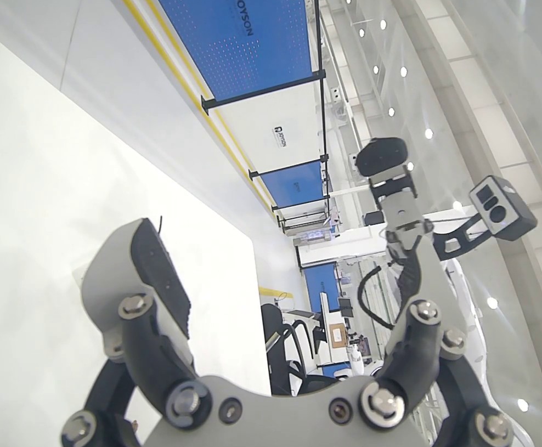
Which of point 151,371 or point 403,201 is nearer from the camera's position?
point 151,371

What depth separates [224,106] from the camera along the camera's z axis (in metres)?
2.677

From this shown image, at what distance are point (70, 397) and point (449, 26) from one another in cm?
624.1

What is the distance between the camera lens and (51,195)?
0.806ft

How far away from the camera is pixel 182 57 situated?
217.8cm

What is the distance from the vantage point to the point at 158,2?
5.633 feet

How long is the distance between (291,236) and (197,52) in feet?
13.626

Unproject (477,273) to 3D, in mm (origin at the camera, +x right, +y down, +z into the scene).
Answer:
(3690, 907, 4370)

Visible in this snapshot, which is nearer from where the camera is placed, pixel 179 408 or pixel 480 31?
pixel 179 408

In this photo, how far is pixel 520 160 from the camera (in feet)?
11.937

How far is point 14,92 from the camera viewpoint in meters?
0.225

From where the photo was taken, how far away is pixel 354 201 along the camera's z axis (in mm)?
5870

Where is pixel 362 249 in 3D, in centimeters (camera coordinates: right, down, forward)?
(195.6, 56.3, 549.6)

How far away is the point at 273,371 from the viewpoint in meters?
1.340

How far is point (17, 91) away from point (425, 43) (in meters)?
6.165

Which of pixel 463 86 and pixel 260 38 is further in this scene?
pixel 463 86

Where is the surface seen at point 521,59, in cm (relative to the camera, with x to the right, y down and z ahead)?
(358.3, -237.5, 329.0)

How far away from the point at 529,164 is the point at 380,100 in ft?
10.362

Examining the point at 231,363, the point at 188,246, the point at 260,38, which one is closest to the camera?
the point at 188,246

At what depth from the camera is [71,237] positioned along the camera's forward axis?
0.845 feet

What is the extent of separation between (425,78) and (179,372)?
6.060 metres

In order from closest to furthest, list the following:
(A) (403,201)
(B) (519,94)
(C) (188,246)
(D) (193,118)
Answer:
1. (A) (403,201)
2. (C) (188,246)
3. (D) (193,118)
4. (B) (519,94)

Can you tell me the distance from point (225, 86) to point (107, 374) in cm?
269.3
